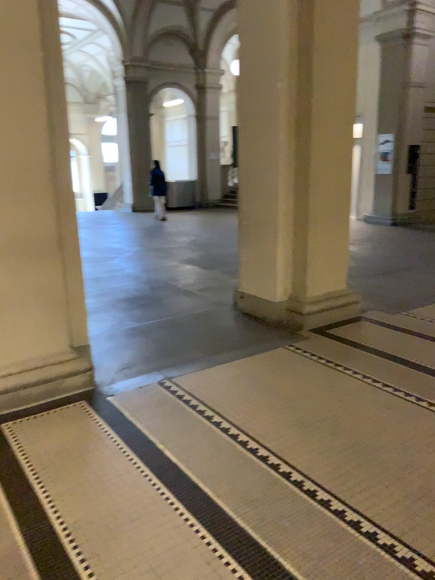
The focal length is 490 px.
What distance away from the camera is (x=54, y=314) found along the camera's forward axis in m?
3.05

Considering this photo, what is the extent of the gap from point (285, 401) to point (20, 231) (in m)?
1.86

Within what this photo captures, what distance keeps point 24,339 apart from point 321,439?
1.83 metres

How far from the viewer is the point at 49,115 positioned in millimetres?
2840

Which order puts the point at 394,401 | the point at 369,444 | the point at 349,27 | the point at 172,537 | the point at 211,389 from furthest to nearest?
the point at 349,27 > the point at 211,389 > the point at 394,401 > the point at 369,444 > the point at 172,537

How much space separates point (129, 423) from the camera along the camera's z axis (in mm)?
2709

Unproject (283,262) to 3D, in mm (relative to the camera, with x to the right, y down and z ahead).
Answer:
(584, -230, 4387)

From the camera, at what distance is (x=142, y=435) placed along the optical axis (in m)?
2.59

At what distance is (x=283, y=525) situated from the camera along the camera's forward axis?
1920mm

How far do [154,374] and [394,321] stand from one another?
2.25 metres

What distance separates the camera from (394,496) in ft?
6.84

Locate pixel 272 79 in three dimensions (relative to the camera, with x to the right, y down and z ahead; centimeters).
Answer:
(45, -174, 405)

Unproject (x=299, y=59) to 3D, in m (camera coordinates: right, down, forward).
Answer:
(0.66, -1.87, 3.96)

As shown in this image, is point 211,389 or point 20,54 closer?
point 20,54

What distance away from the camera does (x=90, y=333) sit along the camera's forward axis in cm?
428

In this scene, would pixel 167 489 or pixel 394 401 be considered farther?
pixel 394 401

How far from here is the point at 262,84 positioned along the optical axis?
4.12m

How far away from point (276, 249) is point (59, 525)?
2998 millimetres

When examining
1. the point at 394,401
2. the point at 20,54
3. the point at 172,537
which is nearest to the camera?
the point at 172,537

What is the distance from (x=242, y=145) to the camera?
4.40 m

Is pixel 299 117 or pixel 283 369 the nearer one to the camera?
pixel 283 369

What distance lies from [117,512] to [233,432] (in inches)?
30.8

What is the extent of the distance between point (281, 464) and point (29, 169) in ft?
6.93
